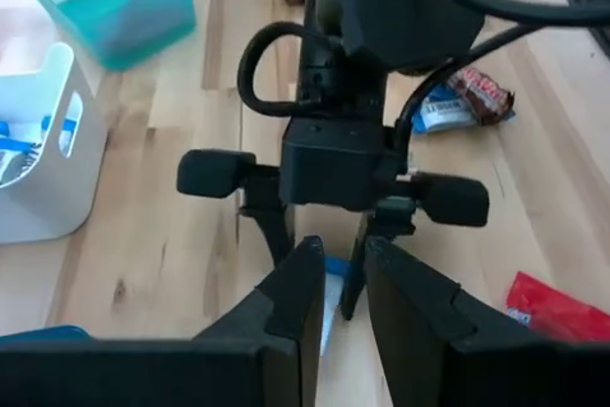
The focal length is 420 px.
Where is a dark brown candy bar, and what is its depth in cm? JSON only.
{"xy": [489, 100], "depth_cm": 33.7}
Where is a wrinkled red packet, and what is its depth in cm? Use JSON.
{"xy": [563, 318], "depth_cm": 26.4}
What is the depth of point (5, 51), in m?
0.447
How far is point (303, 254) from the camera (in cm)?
9.2
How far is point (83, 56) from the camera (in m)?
0.435
